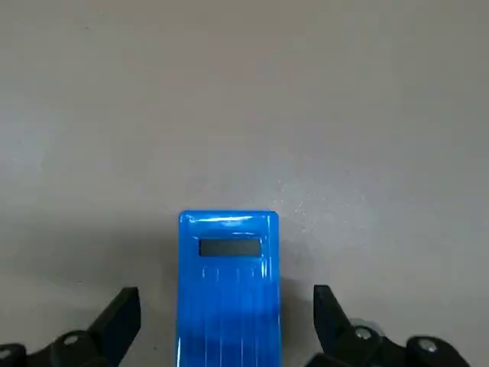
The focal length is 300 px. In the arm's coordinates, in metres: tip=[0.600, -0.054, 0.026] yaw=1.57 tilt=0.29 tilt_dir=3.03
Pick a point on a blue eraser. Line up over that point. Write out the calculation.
Blue eraser: at (229, 283)
Spot straight below the gripper: (229, 288)
Gap right in the image ~ 0.000 m
Gap up in the image ~ 0.005 m
Image right, in the arm's axes = (cos(yaw), sin(yaw)) = (cos(1.57), sin(1.57)) = (0.001, 1.000)
Image up, in the arm's axes = (-sin(yaw), cos(yaw)) = (-1.000, 0.001)
Move = gap right * image right + gap up * image up = 0.000 * (0.001, 1.000) + 0.005 * (-1.000, 0.001) = (-0.005, 0.000) m
Target = tip + move = (0.600, -0.054) + (-0.005, 0.000) = (0.595, -0.054) m
Distance to move = sqrt((-0.005)**2 + 0.000**2) = 0.005 m
Lined up before the move (within 0.02 m)? 0.005 < 0.02, so yes
